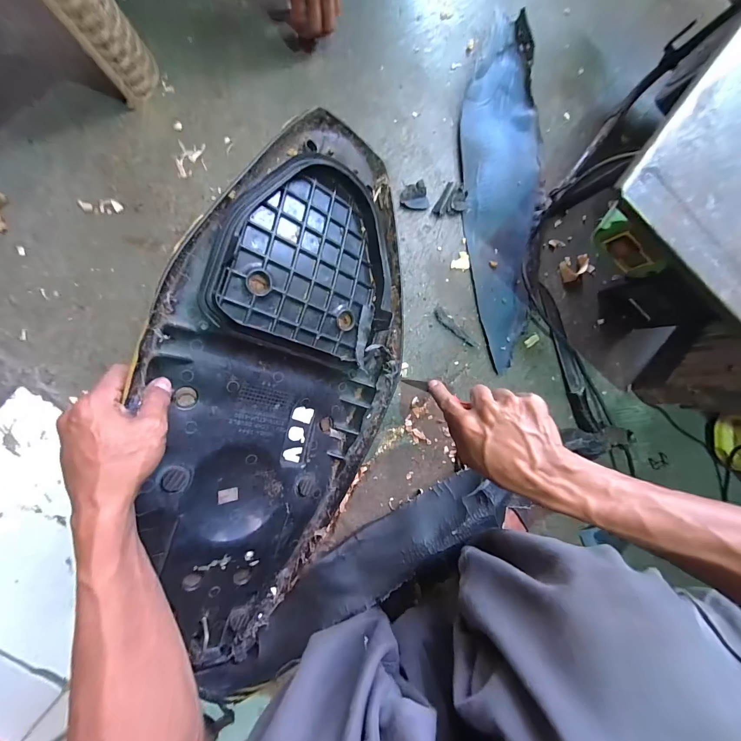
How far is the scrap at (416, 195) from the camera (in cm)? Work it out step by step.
Opposite edges: (421, 179), (420, 211)
True size ≈ 4.8 cm
Apparent size = sqrt((421 - 420)^2 + (211 - 179)^2) = 32 px
Focal length ≈ 330 px
Distance from the camera = focal length * true size / apparent size = 330 * 4.8 / 32 = 49.5 cm
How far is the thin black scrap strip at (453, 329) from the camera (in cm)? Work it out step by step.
Opposite edges: (434, 309), (476, 348)
True size ≈ 9.0 cm
Apparent size = sqrt((476 - 434)^2 + (348 - 309)^2) = 57 px
Distance from the camera = focal length * true size / apparent size = 330 * 9.0 / 57 = 52.1 cm
